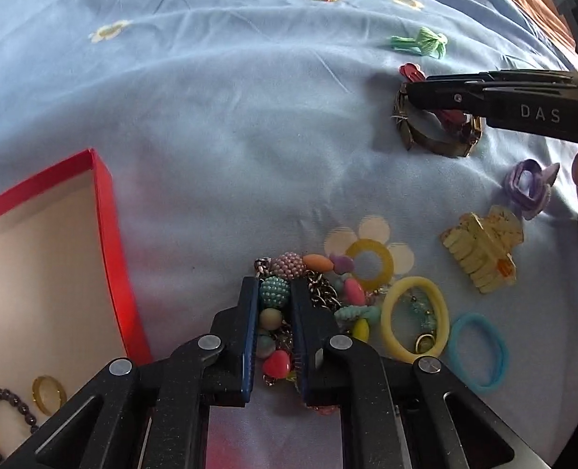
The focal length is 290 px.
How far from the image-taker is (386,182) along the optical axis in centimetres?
15.1

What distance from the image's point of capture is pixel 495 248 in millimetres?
110

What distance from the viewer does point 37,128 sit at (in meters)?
0.144

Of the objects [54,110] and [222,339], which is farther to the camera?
[54,110]

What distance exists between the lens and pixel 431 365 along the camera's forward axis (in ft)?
0.224

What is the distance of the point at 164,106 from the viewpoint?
6.19 inches

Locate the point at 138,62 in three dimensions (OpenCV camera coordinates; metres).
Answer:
(-0.114, -0.131, 0.173)

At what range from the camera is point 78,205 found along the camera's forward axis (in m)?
0.135

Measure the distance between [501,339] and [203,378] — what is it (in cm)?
13.6

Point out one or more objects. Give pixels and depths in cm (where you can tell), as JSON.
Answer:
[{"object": "ring", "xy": [49, 395]}, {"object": "open box", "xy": [107, 205], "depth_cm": 12.5}, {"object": "bed", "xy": [216, 91], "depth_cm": 16.2}, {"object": "bracelet", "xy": [1, 417]}, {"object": "beaded necklace", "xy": [287, 280]}]

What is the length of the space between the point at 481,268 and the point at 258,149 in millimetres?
131

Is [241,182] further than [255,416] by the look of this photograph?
Yes

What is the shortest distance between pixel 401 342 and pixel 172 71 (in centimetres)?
20.6

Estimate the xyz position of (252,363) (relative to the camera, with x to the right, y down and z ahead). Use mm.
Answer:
(-10, 38, 78)

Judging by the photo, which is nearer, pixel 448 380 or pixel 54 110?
pixel 448 380

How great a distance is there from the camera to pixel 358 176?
0.151 meters

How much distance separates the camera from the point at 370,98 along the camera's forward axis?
0.559ft

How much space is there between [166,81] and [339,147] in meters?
0.119
